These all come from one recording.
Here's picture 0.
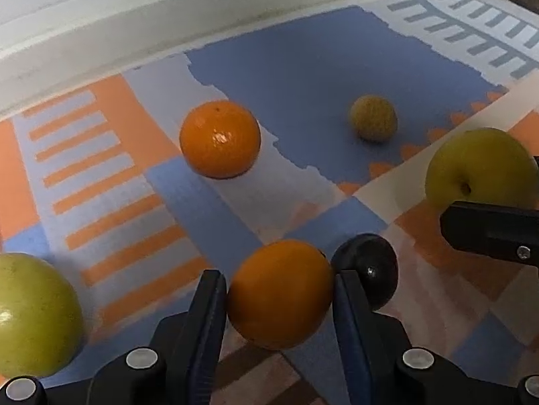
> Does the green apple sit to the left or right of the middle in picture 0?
left
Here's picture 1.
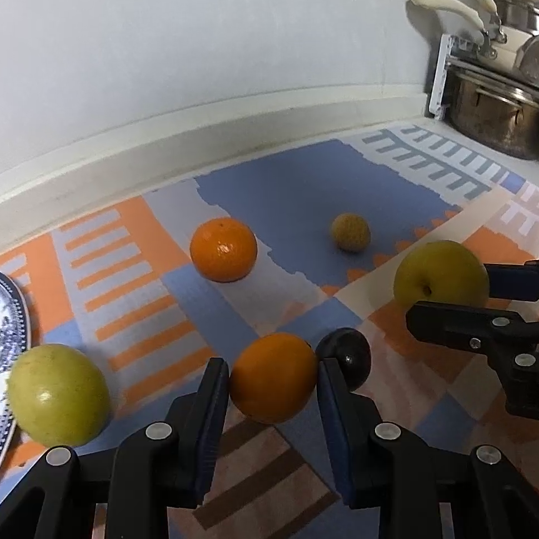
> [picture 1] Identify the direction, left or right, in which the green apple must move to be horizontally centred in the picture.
right
